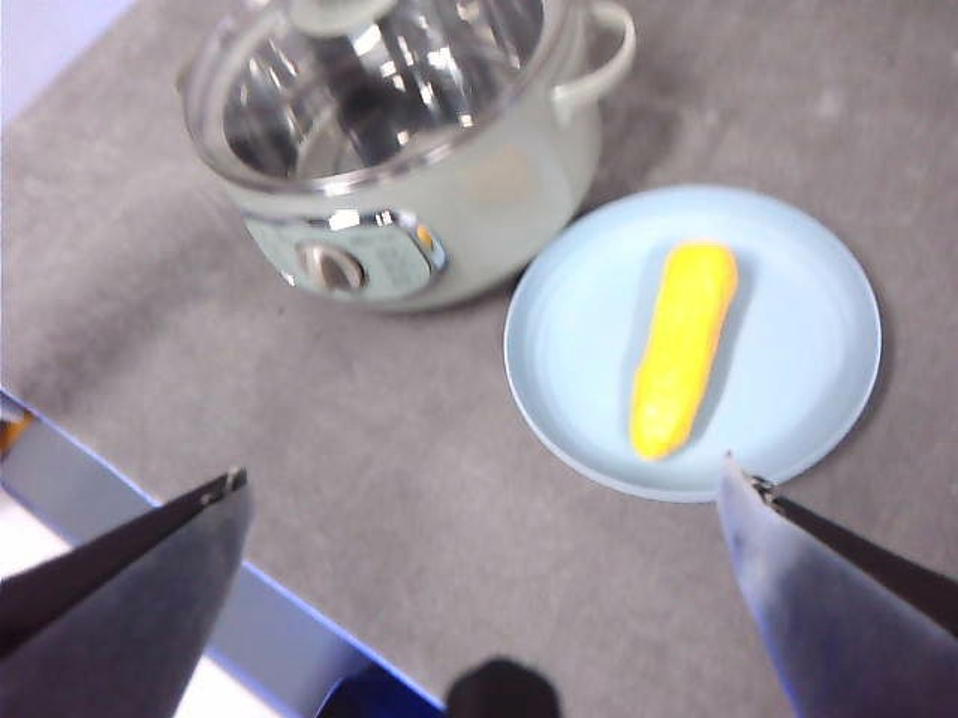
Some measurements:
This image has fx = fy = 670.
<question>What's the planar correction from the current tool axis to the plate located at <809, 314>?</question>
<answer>Right: 17.7 cm; down: 4.2 cm.</answer>
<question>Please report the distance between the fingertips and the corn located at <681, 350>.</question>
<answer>Roughly 24.4 cm.</answer>
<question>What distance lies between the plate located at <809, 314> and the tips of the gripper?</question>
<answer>Roughly 30.5 cm.</answer>
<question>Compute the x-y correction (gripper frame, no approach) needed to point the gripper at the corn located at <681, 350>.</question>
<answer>Right: 10.1 cm; down: 5.3 cm.</answer>
